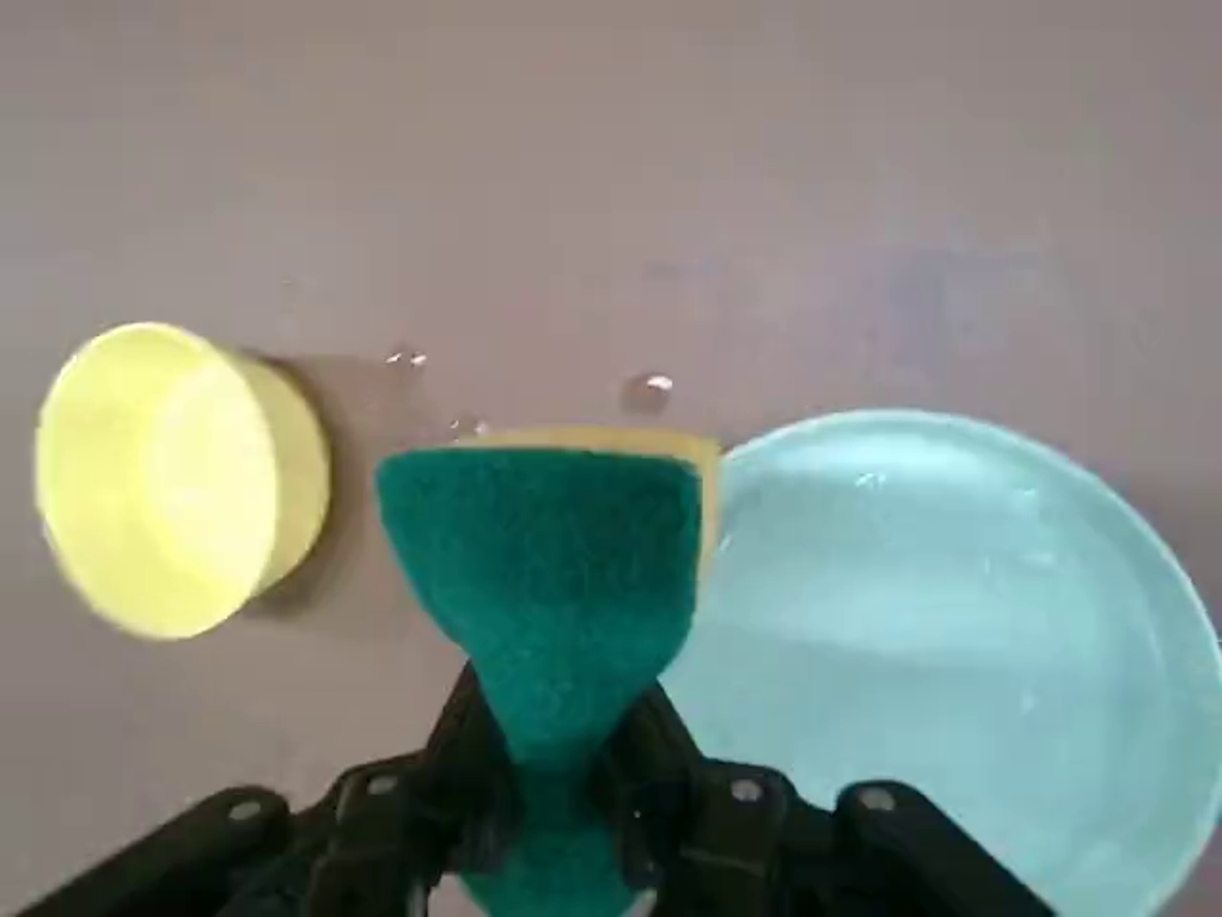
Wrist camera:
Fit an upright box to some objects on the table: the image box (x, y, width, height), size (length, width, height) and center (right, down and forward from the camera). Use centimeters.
yellow cup: [34, 323, 296, 317]; [11.4, 11.3, 4.5]; [-17.0, 0.7, 30.1] cm

